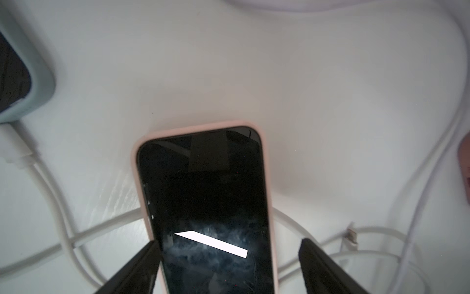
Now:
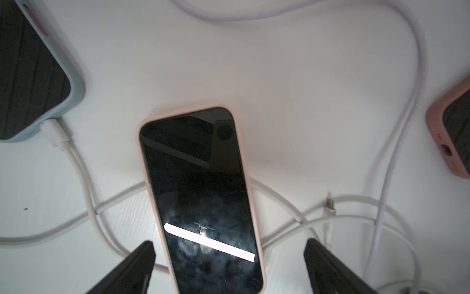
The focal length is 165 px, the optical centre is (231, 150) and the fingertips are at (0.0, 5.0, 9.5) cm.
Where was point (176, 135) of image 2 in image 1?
[182, 158]
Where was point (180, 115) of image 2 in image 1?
[192, 133]
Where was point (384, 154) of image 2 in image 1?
[414, 183]
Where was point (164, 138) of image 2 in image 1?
[167, 161]
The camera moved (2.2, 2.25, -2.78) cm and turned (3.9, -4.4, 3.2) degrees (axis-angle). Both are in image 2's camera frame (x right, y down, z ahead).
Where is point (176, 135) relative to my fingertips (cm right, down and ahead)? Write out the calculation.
Match in image 1: (182, 158)
Lens distortion: small
Without the rotation = (182, 158) rotated by (-3.9, 4.4, -3.2) degrees = (196, 171)
Shift in y = 171 − 135 = 36 px
Pixels from centre = 171 − 150 = 21 px
Depth = (focal length × move down − pixels from centre × move ahead) / shift = (165 × 2.25 − 21 × (-2.78)) / 36 = (371.25 − (-58.38)) / 36 = 429.63 / 36 = 11.9 cm
Right of the camera = (x − centre x) × depth / focal length = (176 − 231) × 11.9 / 165 = -4.0 cm
Down from the camera = (y − centre y) × depth / focal length = (135 − 150) × 11.9 / 165 = -1.1 cm
Offset = (right, down, depth) − fingertips = (-4.0, -1.1, 11.9) − (0.0, 5.0, 9.5) = (-4.0, -6.1, 2.4) cm
Between the fingers? no
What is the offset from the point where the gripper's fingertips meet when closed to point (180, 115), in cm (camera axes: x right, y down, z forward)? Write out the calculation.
Match in image 1: (192, 133)
Lens distortion: small
Without the rotation = (192, 133) rotated by (-3.9, 4.4, -3.2) degrees = (205, 146)
Shift in y = 146 − 115 = 31 px
Pixels from centre = 146 − 150 = -4 px
Depth = (focal length × move down − pixels from centre × move ahead) / shift = (165 × 2.25 − (-4) × (-2.78)) / 31 = (371.25 − 11.12) / 31 = 360.13 / 31 = 11.6 cm
Right of the camera ≈ -3.7 cm
Down from the camera ≈ -2.3 cm
Offset = (right, down, depth) − fingertips = (-3.7, -2.3, 11.6) − (0.0, 5.0, 9.5) = (-3.7, -7.3, 2.1) cm
Between the fingers? no
